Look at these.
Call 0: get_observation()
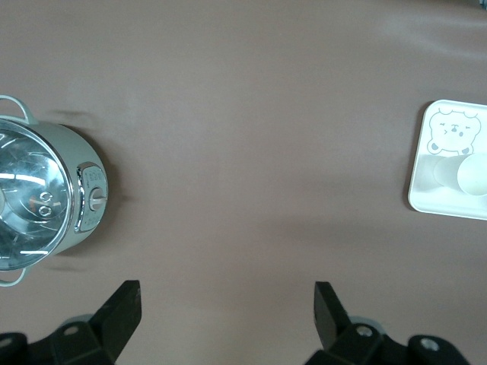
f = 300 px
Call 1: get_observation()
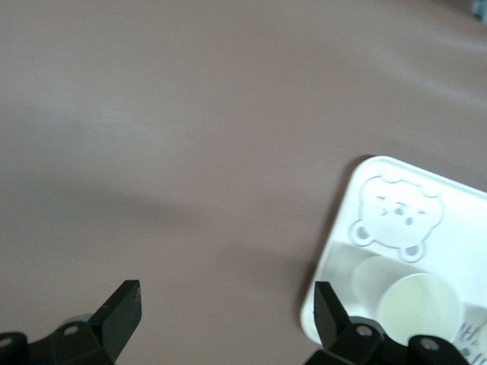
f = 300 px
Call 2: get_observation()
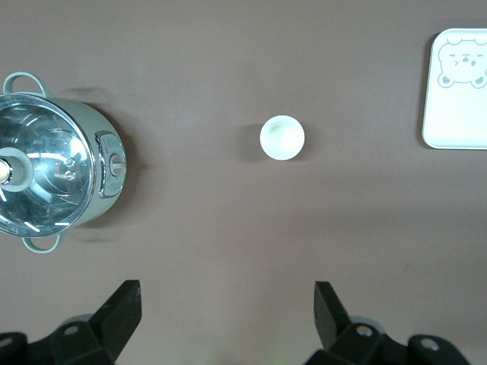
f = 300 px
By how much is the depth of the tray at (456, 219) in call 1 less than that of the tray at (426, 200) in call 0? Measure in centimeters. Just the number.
24.8
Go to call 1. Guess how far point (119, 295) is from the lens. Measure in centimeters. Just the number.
13.4
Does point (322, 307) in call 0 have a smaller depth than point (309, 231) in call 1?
Yes
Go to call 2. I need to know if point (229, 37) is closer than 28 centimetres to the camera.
No
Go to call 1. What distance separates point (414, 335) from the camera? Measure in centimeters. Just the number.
10.3
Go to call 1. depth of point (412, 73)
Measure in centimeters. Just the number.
32.3
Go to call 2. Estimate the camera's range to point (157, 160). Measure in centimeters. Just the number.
60.9
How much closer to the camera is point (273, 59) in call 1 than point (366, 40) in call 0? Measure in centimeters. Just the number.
24.0
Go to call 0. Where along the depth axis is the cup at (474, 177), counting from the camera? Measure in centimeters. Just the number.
55.2
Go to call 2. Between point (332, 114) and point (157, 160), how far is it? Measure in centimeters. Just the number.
36.7
